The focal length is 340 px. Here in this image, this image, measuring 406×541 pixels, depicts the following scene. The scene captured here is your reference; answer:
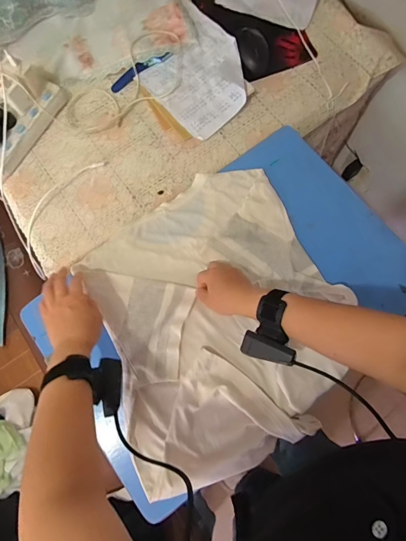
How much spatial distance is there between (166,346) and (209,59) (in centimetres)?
58.8

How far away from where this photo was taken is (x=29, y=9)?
2.192 feet

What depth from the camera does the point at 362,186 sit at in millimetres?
1058

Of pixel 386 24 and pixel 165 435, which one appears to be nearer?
pixel 165 435

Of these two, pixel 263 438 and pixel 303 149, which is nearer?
pixel 263 438

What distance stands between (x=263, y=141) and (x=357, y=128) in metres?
0.440

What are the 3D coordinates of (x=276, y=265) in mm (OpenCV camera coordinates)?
(124, -9, 584)

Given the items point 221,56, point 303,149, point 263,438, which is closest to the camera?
point 263,438

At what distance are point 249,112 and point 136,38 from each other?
29.3 cm

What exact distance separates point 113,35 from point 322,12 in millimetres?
454

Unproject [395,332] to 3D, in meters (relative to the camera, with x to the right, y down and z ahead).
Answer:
(0.190, 0.061, 0.339)

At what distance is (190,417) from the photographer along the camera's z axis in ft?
1.722

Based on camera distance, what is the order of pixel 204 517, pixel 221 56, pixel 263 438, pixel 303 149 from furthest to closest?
pixel 204 517 > pixel 221 56 > pixel 303 149 > pixel 263 438

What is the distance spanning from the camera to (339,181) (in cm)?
61.9

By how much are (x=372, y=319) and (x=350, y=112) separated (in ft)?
2.019

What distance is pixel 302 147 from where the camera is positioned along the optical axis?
64.0cm

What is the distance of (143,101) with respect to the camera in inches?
27.60

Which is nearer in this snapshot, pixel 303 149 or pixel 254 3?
pixel 303 149

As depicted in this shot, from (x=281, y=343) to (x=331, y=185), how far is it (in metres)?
0.330

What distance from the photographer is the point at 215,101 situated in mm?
694

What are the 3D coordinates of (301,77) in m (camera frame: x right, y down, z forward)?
(0.206, -0.405, 0.722)

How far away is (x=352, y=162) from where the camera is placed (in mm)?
1029

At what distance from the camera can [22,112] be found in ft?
2.143
